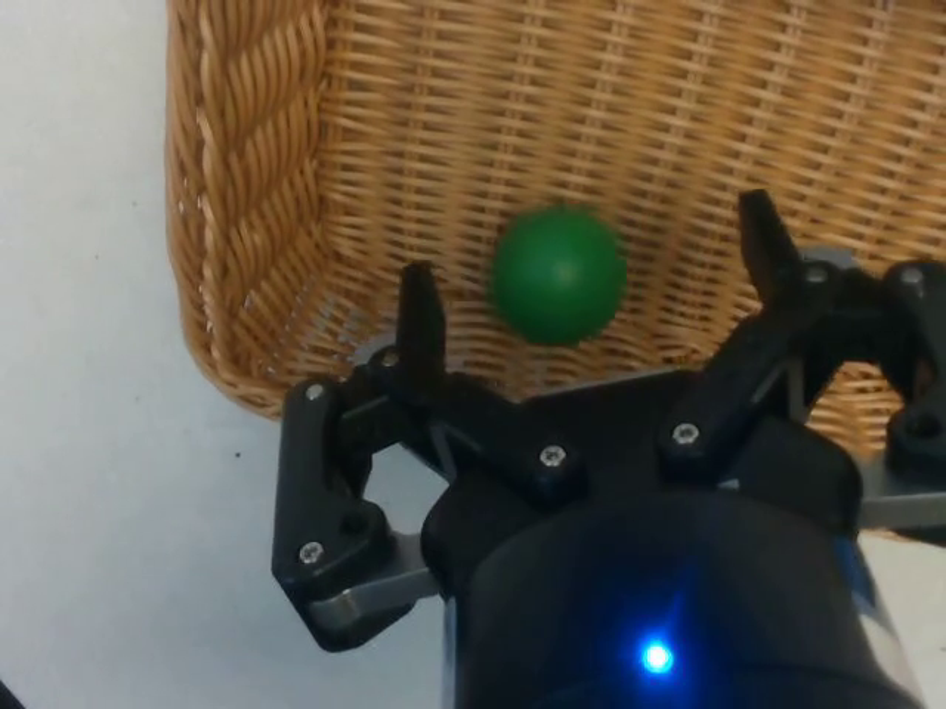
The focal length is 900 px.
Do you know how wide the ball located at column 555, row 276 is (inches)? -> 1.7 inches
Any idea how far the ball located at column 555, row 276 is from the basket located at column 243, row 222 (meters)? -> 0.096 meters
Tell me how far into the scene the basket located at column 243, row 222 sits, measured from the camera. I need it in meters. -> 0.268 meters
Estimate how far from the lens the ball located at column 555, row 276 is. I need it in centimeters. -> 27.9 centimeters
